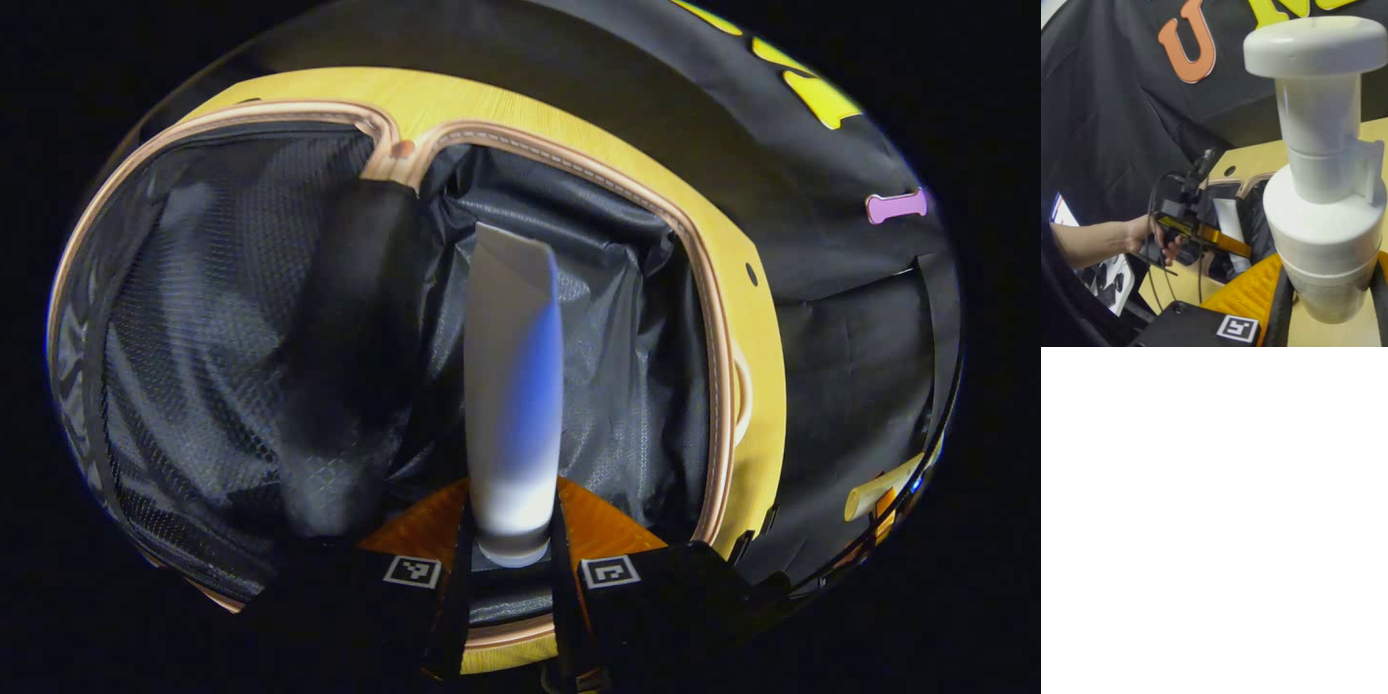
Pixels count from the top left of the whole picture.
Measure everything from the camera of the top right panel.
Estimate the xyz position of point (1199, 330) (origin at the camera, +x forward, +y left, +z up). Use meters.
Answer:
(0.080, 0.012, -0.060)

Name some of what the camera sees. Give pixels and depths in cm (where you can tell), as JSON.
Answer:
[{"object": "tube", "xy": [1230, 219]}, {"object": "white pump bottle", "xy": [1322, 177], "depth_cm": 7.2}, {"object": "suitcase", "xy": [1246, 175]}]

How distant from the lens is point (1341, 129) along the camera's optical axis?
60mm

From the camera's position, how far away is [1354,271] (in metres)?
0.087

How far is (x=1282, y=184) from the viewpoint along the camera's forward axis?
92 mm

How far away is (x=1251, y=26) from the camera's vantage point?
691 millimetres

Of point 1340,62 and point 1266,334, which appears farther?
point 1266,334

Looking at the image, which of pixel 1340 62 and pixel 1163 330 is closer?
pixel 1340 62

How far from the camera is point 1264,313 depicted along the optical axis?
9.3 cm

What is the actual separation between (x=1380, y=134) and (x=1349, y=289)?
2.168 ft

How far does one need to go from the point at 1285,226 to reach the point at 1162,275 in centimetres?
80.9

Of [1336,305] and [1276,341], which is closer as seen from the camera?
[1276,341]

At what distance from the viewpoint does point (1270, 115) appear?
2.925 feet

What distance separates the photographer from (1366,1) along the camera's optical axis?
1.457 ft

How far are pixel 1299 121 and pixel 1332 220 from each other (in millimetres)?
38

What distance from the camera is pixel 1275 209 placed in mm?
88

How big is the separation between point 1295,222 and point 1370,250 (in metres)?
0.030

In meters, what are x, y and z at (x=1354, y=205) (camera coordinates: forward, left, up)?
(0.076, -0.043, -0.012)
